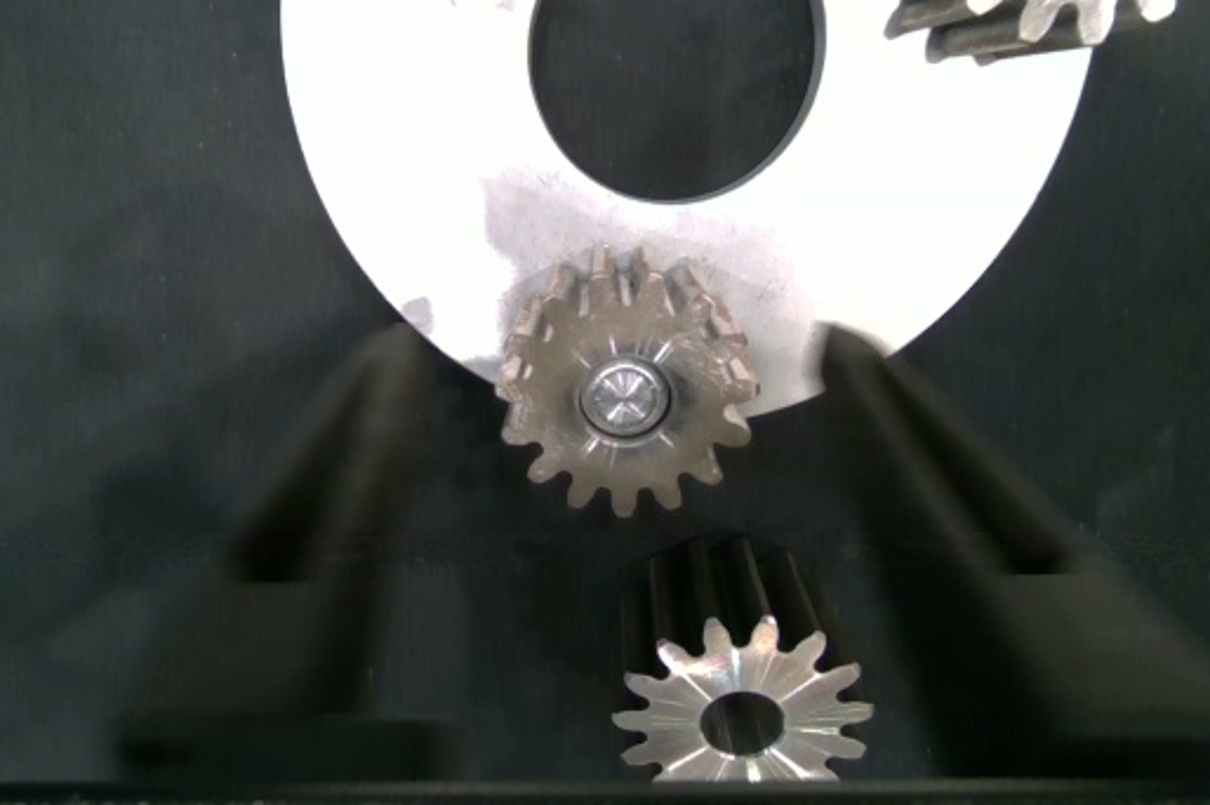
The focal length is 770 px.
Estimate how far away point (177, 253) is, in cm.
15.6
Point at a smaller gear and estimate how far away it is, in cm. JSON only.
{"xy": [625, 398], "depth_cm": 11.4}
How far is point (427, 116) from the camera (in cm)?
13.8
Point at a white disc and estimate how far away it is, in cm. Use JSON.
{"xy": [396, 170], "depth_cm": 14.1}
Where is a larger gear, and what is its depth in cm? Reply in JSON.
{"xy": [742, 716], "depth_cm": 15.0}
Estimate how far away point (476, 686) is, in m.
0.19
